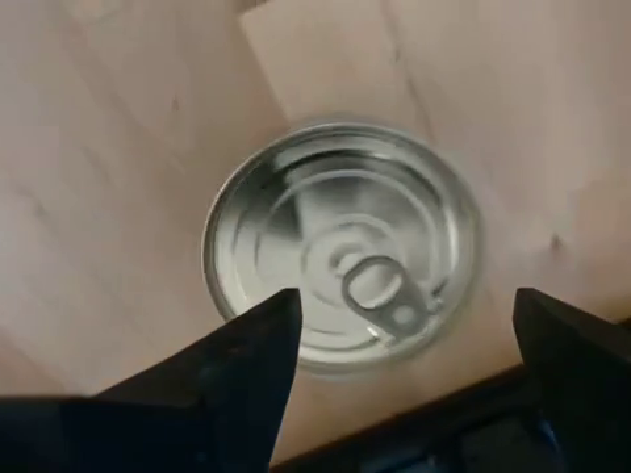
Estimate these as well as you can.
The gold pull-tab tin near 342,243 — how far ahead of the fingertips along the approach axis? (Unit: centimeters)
6 centimeters.

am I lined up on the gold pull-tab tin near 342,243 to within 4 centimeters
Yes.

